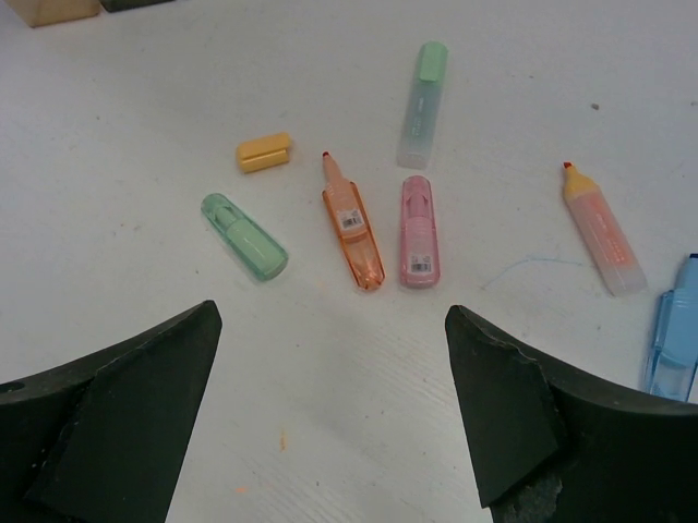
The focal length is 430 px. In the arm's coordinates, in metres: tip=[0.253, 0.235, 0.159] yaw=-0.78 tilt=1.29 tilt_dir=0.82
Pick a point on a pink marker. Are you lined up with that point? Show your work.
Pink marker: pixel (420, 271)
Spot straight below the gripper: (361, 377)
Gap right in the picture ≈ 0.041 m
Gap up in the picture ≈ 0.067 m
Picture right, in the arm's axes = (cos(yaw), sin(yaw)) = (cos(-0.78), sin(-0.78)) = (0.711, -0.703)
Picture up, in the arm's axes = (-sin(yaw), cos(yaw)) = (0.703, 0.711)
Move = gap right * picture right + gap up * picture up = 0.041 * (0.711, -0.703) + 0.067 * (0.703, 0.711) = (0.076, 0.019) m
New position = tip + move = (0.253, 0.235) + (0.076, 0.019) = (0.329, 0.254) m
Distance to move = sqrt(0.076^2 + 0.019^2) = 0.078 m
Lined up (within 0.02 m)? 0.078 >= 0.02, so no
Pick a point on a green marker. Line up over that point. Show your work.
Green marker: pixel (263, 255)
Spot straight below the gripper: (361, 377)
Gap right in the picture ≈ -0.068 m
Gap up in the picture ≈ 0.082 m
Picture right, in the arm's axes = (cos(yaw), sin(yaw)) = (cos(-0.78), sin(-0.78)) = (0.711, -0.703)
Picture up, in the arm's axes = (-sin(yaw), cos(yaw)) = (0.703, 0.711)
Move = gap right * picture right + gap up * picture up = -0.068 * (0.711, -0.703) + 0.082 * (0.703, 0.711) = (0.009, 0.106) m
New position = tip + move = (0.253, 0.235) + (0.009, 0.106) = (0.262, 0.341) m
Distance to move = sqrt(0.009^2 + 0.106^2) = 0.106 m
Already lined up (within 0.02 m)? 0.106 >= 0.02, so no
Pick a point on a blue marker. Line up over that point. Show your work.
Blue marker: pixel (672, 360)
Spot straight below the gripper: (361, 377)
Gap right in the picture ≈ 0.189 m
Gap up in the picture ≈ 0.007 m
Picture right, in the arm's axes = (cos(yaw), sin(yaw)) = (cos(-0.78), sin(-0.78)) = (0.711, -0.703)
Picture up, in the arm's axes = (-sin(yaw), cos(yaw)) = (0.703, 0.711)
Move = gap right * picture right + gap up * picture up = 0.189 * (0.711, -0.703) + 0.007 * (0.703, 0.711) = (0.139, -0.128) m
New position = tip + move = (0.253, 0.235) + (0.139, -0.128) = (0.392, 0.107) m
Distance to move = sqrt(0.139^2 + (-0.128)^2) = 0.189 m
Already lined up (within 0.02 m)? 0.189 >= 0.02, so no
